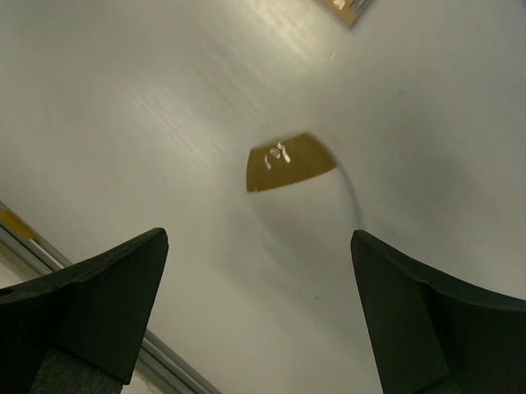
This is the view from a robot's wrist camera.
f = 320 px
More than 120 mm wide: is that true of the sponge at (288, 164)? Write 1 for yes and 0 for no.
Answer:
0
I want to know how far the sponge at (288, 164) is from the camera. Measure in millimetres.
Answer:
198
